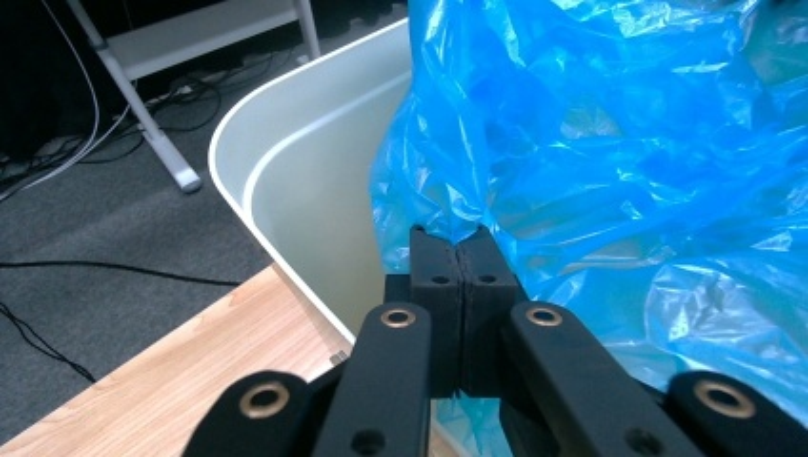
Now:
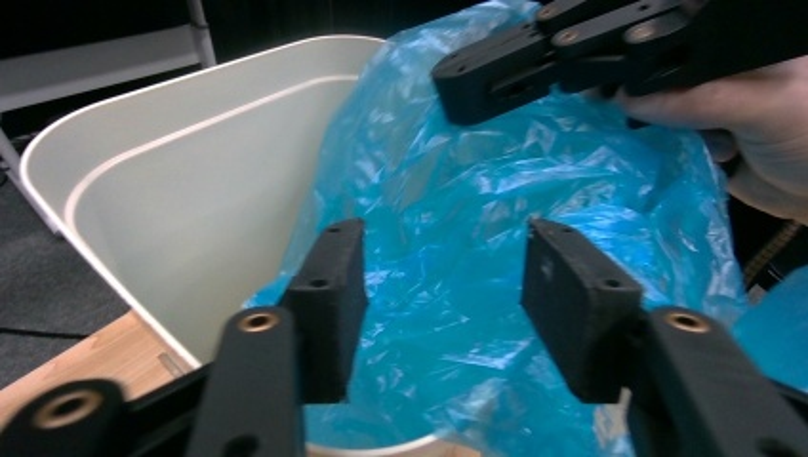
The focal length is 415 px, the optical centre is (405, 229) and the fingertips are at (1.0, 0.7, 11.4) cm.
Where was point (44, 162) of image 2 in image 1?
[225, 150]
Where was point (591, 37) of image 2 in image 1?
out of view
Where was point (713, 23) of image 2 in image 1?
out of view
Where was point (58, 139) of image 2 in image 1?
[233, 127]
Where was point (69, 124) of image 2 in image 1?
[241, 112]
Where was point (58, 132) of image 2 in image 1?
[233, 120]
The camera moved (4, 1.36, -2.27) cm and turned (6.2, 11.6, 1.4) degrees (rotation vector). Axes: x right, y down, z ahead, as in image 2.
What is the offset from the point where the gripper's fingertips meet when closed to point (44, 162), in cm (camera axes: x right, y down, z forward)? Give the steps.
Match in image 1: (225, 150)
Lens distortion: small
With the camera's turn undone = (225, 150) rotated by (-6.2, -11.6, -1.4) degrees = (116, 195)
Disparity in x = 116 − 44 = 72 px
Pixels from centre = 116 − 405 = -289 px
Depth = (focal length × move right − pixels from centre × move ahead) / disparity = (415 × 4 − (-289) × (-2.27)) / 72 = (1660 − 656.03) / 72 = 1003.97 / 72 = 13.9 cm
Right of the camera = (x − centre x) × depth / focal length = (44 − 405) × 13.9 / 415 = -12.1 cm
Down from the camera = (y − centre y) × depth / focal length = (162 − 229) × 13.9 / 415 = -2.2 cm
Offset = (right, down, depth) − fingertips = (-12.1, -2.2, 13.9) − (1.0, 0.7, 11.4) = (-13.1, -2.9, 2.5) cm
Would the fingertips close on that exact spot? no
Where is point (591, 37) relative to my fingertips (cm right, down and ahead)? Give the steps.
Match in image 1: out of view, so can't triangulate
Depth ≈ 13.2 cm
Right of the camera = (x − centre x) × depth / focal length = (591 − 405) × 13.2 / 415 = 5.9 cm
Down from the camera = (y − centre y) × depth / focal length = (37 − 229) × 13.2 / 415 = -6.1 cm
Offset = (right, down, depth) − fingertips = (5.9, -6.1, 13.2) − (1.0, 0.7, 11.4) = (4.9, -6.8, 1.8) cm
Would the fingertips close on that exact spot? no
